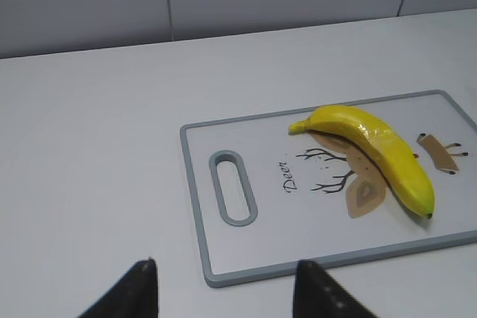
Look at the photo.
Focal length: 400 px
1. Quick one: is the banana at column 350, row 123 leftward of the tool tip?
No
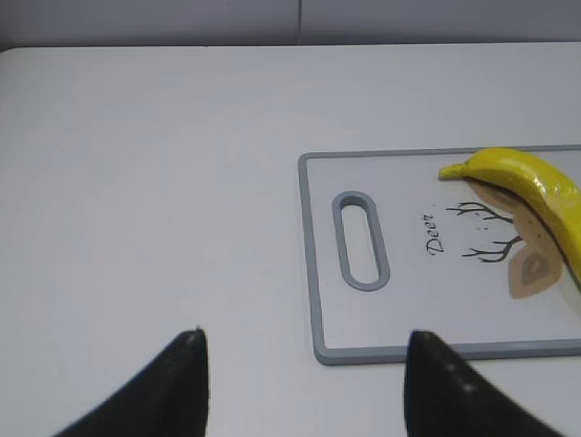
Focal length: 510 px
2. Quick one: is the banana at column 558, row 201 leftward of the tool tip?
No
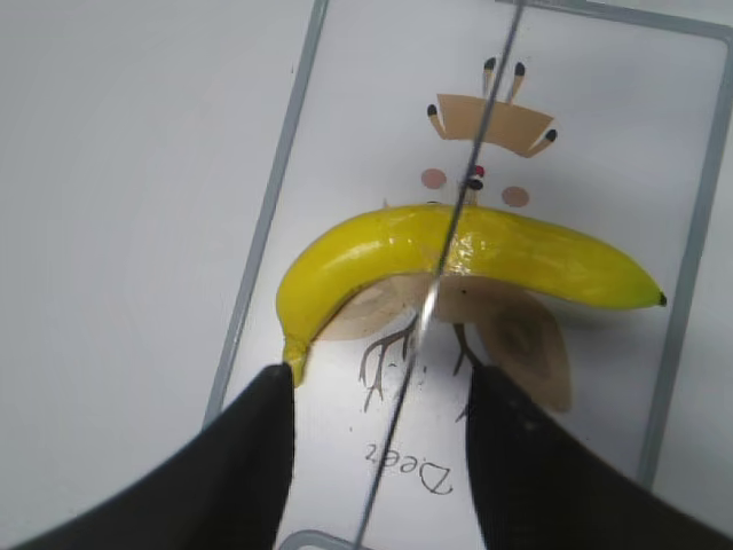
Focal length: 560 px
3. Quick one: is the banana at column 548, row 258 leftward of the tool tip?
No
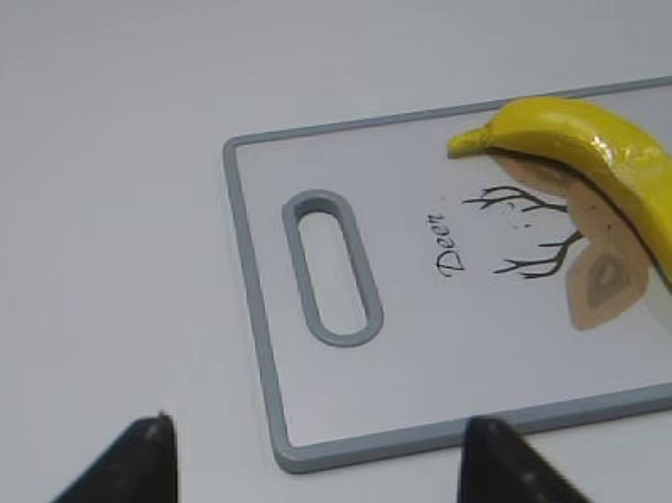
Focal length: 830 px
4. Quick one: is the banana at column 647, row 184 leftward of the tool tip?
No
